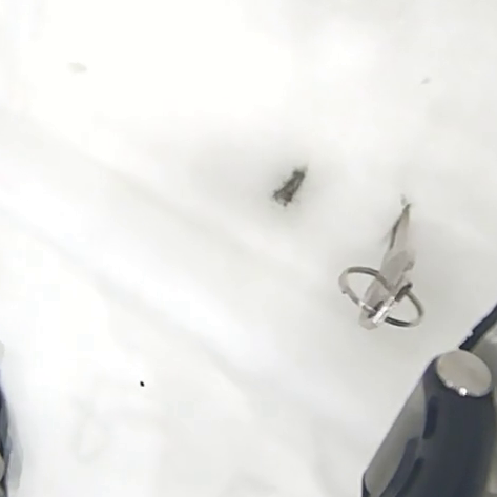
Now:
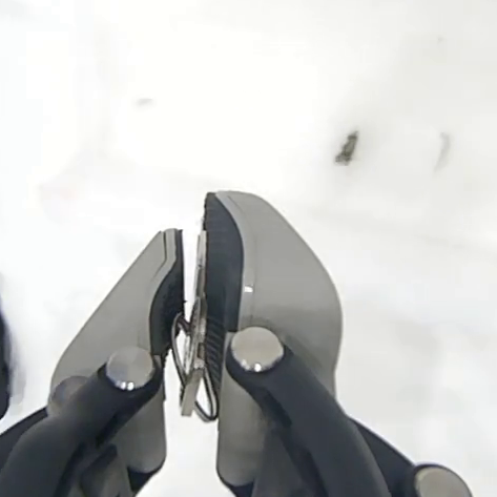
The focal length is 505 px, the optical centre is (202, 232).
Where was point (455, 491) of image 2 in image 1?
on the gripper
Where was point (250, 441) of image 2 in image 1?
on the gripper
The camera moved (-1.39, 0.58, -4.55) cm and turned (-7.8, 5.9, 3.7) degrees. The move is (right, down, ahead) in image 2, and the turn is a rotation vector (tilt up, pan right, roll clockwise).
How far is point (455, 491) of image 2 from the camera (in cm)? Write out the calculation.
Same point in image 1: it moves with the camera, so can't triangulate
Depth by eye ~ 6.8 cm
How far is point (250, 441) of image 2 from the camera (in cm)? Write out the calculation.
Same point in image 1: it moves with the camera, so can't triangulate
Depth by eye ~ 8.7 cm
